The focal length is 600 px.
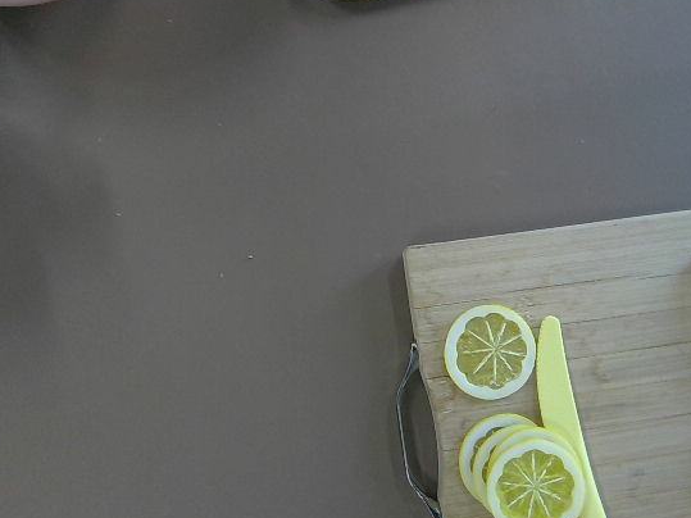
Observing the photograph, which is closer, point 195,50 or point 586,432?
point 586,432

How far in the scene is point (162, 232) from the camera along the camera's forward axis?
396 mm

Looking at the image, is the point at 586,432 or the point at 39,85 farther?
the point at 39,85

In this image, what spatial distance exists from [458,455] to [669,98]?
11.45 inches

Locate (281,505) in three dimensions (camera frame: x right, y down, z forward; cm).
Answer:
(-4.0, 15.3, 37.4)

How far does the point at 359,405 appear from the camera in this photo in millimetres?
383

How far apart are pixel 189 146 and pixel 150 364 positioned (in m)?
0.145

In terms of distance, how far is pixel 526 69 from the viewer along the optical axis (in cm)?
41.6

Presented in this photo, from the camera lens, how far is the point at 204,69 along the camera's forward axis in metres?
0.412

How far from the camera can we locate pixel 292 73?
41.2 centimetres

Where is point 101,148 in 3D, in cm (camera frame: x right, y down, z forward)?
(-16.2, -7.4, 40.3)

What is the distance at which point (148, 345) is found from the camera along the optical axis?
386 mm

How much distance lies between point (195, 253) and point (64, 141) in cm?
11.6

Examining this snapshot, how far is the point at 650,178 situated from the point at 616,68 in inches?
3.28

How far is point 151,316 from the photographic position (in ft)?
1.274

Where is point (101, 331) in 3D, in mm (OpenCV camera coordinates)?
(-155, 46, 387)

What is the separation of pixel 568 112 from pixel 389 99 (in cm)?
12.7

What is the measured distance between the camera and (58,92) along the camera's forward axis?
1.338ft

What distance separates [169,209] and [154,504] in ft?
0.608

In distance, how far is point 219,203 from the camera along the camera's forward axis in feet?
1.310

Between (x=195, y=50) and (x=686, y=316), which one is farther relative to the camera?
(x=195, y=50)
